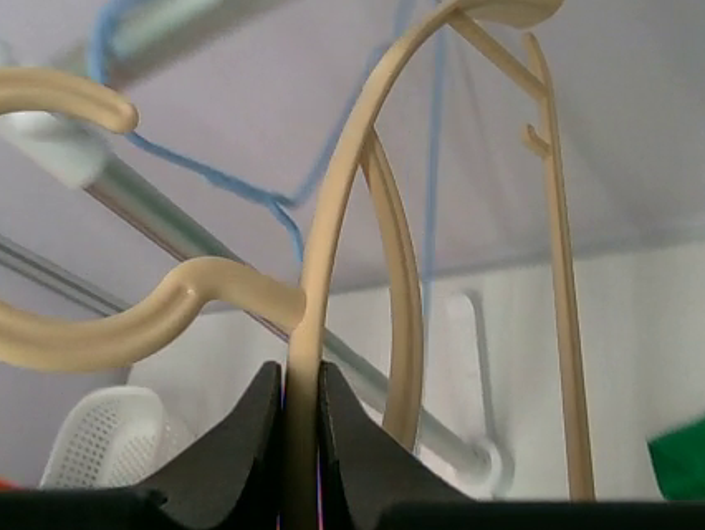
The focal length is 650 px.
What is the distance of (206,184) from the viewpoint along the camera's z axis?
0.688 metres

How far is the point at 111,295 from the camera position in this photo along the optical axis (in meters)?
1.012

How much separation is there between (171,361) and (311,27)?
2.113ft

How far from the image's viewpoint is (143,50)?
197 mm

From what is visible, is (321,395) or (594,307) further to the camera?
(594,307)

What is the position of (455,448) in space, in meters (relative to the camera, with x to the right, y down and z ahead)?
(0.086, 0.153, 0.540)

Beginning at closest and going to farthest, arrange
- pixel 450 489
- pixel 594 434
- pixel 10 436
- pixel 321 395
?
pixel 450 489, pixel 321 395, pixel 594 434, pixel 10 436

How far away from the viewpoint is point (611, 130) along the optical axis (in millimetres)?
532

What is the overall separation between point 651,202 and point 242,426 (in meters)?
0.584

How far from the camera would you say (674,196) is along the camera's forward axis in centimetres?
59.2

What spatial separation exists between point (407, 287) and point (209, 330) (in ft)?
2.721

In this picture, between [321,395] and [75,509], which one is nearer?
[75,509]

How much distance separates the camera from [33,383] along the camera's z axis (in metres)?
0.923

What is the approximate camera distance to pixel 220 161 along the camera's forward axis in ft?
2.127

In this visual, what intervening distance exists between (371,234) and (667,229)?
0.291 m

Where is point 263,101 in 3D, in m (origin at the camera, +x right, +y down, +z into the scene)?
(-0.077, -0.141, 0.562)

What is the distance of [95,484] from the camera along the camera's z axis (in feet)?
3.008

